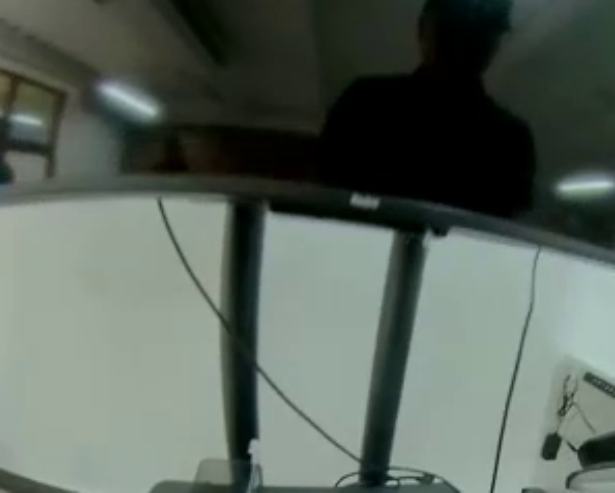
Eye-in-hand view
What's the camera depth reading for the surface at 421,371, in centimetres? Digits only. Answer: 73.6
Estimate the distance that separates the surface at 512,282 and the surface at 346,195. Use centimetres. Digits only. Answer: 68.8
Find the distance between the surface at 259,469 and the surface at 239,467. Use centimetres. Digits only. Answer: 2.5
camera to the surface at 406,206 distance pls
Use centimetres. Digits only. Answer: 24.5
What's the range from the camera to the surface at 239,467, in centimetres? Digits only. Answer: 32.7
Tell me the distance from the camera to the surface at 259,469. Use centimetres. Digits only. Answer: 32.6
